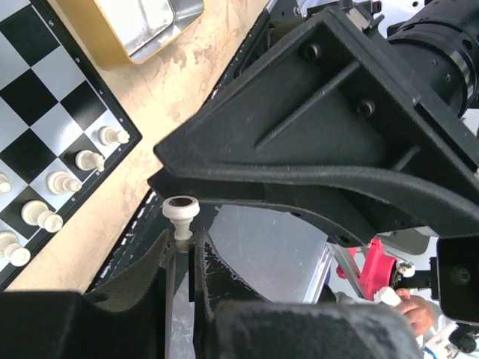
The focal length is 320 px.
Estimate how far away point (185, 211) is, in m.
0.131
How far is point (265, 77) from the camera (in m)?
0.119
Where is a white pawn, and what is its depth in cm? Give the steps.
Position in the image: (40, 217)
Opposite edges: (22, 208), (62, 223)
Size in the image = sqrt((62 - 22)^2 + (223 - 208)^2) = 43 px
True size: about 3.1 cm
Distance from the camera = focal length * true size / size in the image = 320 * 3.1 / 43 = 23.1 cm
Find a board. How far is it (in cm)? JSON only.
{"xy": [1, 102], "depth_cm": 22.8}
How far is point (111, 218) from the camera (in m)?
0.328
